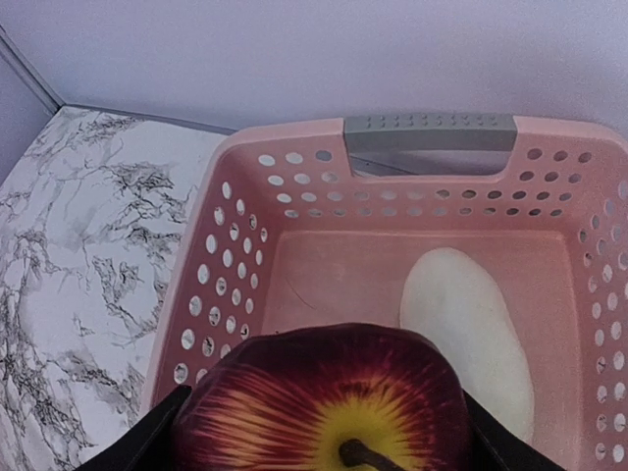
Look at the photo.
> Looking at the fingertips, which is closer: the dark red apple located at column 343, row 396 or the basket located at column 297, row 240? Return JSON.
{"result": "dark red apple"}
